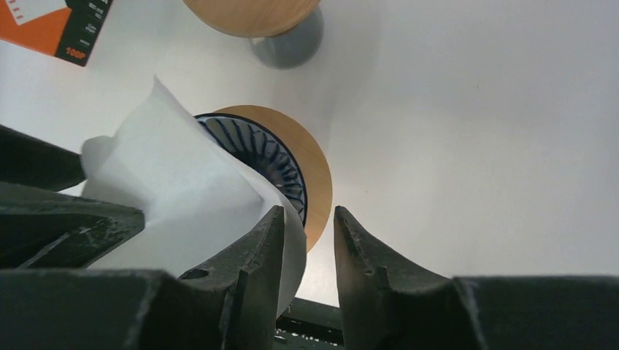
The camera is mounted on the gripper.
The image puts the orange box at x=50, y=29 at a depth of 314mm.
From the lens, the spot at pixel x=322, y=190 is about 214mm away.
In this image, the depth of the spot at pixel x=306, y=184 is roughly 215mm.
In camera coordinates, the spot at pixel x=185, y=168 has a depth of 146mm.
